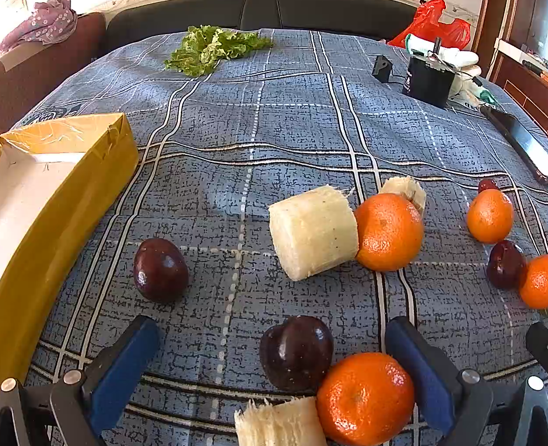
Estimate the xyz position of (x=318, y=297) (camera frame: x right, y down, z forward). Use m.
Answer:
(0.020, 0.034, 0.118)

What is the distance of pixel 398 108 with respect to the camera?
21.8 centimetres

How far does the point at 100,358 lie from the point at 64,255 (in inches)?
3.18

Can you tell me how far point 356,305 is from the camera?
11.5cm

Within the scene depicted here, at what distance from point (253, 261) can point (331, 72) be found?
286mm

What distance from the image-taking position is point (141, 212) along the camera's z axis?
0.149m

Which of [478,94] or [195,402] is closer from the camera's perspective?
[195,402]

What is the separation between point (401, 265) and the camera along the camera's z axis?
0.379ft

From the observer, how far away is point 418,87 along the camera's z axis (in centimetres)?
24.5

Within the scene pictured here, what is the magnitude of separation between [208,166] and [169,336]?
0.357ft

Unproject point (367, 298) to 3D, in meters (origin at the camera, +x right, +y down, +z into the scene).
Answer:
(0.044, 0.035, 0.117)

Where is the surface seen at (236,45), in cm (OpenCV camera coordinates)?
(-5.3, -25.9, 32.8)

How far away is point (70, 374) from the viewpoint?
2.23 inches

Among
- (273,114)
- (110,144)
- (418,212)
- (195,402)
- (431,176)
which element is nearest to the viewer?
(195,402)

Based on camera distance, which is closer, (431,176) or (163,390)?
(163,390)

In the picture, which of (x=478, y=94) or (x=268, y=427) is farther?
(x=478, y=94)

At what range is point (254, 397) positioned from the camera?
3.53 inches

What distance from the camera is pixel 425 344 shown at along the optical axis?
78 mm

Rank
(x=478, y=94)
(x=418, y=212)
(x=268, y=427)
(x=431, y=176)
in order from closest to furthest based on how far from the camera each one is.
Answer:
(x=268, y=427) < (x=418, y=212) < (x=431, y=176) < (x=478, y=94)

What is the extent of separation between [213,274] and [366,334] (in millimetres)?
76

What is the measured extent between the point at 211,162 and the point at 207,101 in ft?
0.312

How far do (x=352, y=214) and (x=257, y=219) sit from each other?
0.054m

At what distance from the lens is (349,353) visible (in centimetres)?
10.1
